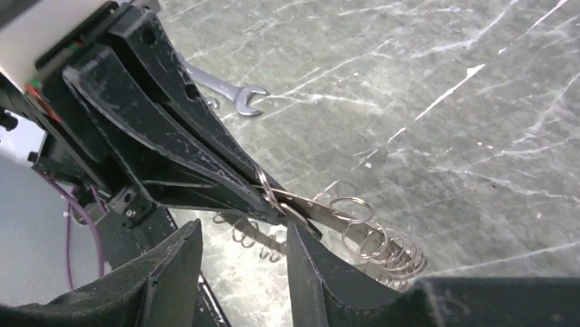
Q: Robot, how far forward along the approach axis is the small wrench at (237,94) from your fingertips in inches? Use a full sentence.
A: The approach-axis offset between the TCP and the small wrench at (237,94) is 14.8 inches.
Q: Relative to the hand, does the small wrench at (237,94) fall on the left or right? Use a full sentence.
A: To center on the small wrench at (237,94), the arm must translate left.
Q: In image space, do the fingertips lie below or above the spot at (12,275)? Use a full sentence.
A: The fingertips appear above the spot at (12,275) in the shot.
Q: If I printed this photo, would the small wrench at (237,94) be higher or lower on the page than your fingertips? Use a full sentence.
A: In the photo, the small wrench at (237,94) appears higher than the fingertips.
